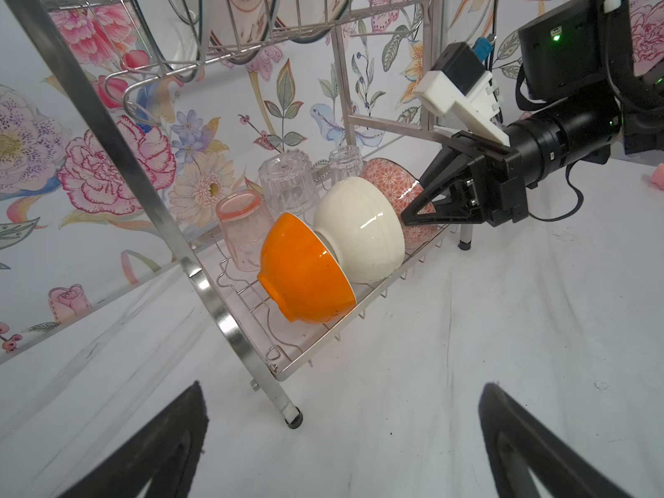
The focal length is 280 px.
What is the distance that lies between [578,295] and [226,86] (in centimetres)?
60.1

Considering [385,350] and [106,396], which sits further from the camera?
[106,396]

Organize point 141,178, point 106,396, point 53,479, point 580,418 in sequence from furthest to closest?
point 106,396
point 53,479
point 580,418
point 141,178

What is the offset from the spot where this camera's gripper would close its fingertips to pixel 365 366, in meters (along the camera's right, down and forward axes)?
(0.035, 0.070, 0.212)

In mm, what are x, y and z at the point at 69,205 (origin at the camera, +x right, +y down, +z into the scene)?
(-389, -62, 432)

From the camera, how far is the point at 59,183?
41.6 centimetres

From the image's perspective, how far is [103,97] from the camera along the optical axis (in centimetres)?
41.0

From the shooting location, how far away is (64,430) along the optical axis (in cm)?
32.2

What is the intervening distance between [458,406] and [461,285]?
0.469 ft

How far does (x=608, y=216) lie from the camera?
0.39m

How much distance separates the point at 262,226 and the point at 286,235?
0.12 m

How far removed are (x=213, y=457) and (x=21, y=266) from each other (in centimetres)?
40.4

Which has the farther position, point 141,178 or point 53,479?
point 53,479

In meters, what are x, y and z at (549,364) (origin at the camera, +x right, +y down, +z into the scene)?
(0.215, 0.106, 0.270)

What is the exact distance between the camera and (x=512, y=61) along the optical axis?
0.61m

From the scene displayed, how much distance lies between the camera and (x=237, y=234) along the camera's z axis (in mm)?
347

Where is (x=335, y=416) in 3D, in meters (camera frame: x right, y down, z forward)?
(0.004, 0.152, 0.277)

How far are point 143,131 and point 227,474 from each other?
0.46 meters

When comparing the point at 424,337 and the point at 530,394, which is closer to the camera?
the point at 530,394

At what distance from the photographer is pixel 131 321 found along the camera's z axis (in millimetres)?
425

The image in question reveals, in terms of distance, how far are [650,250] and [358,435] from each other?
421 millimetres

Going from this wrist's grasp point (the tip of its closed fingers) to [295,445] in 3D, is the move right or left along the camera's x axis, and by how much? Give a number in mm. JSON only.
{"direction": "left", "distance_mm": 36}

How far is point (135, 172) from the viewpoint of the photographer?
0.585ft

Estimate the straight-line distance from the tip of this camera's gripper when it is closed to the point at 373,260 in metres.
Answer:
0.18

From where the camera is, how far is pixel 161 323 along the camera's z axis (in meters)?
0.41

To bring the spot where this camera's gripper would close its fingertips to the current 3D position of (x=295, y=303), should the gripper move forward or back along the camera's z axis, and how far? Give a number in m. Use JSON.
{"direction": "forward", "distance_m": 0.150}

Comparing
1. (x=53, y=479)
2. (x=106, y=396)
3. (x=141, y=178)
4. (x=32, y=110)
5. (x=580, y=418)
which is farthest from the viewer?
(x=32, y=110)
